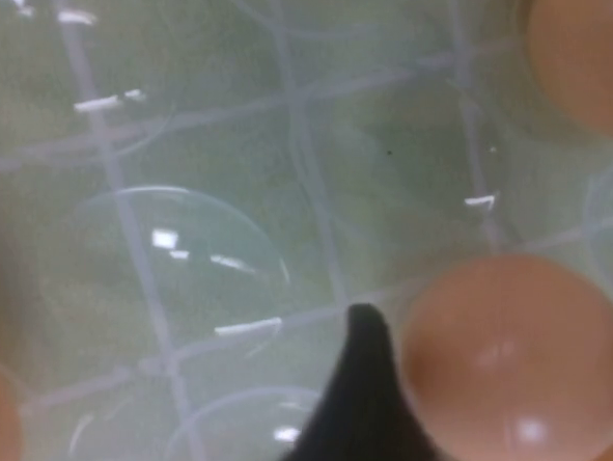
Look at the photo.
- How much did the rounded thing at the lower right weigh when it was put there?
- Can't tell from a photo.
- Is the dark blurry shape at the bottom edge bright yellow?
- No, it's black.
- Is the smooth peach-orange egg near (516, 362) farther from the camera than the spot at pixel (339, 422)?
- Yes.
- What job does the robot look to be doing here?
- It seems to be picking or placing egg-like items in a clear plastic tray with rounded hollows.
